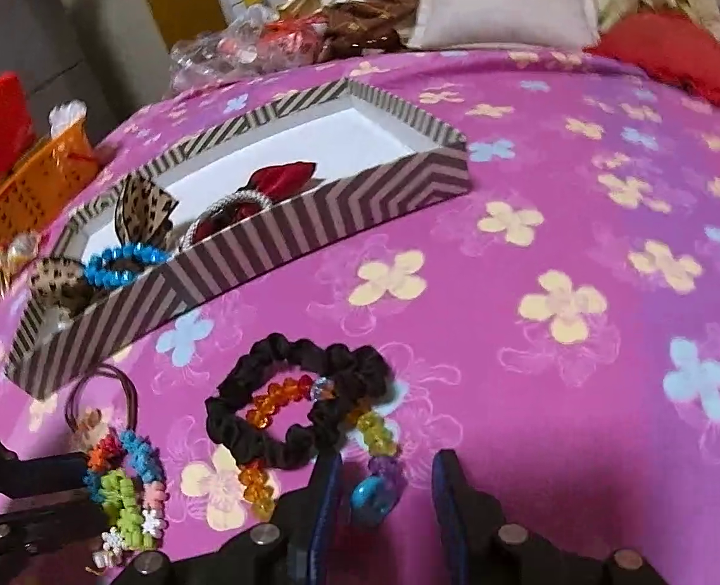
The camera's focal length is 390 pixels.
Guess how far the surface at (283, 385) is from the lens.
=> 15.3 cm
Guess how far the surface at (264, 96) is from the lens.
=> 54.4 cm
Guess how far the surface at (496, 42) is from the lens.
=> 65.4 cm
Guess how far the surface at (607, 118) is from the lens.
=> 29.0 cm
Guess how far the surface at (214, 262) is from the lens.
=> 19.7 cm
